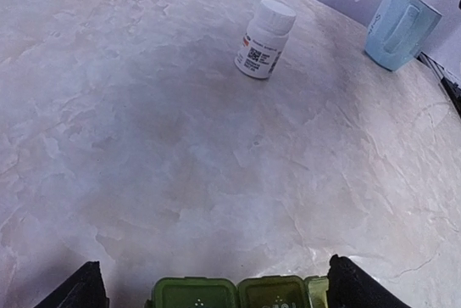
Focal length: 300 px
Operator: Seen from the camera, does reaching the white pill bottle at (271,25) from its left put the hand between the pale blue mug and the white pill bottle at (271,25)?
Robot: No
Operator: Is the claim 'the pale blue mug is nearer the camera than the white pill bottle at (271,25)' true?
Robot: No
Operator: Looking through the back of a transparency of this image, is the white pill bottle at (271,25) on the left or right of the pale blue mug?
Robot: Right
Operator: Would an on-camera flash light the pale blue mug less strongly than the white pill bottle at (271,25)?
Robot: Yes
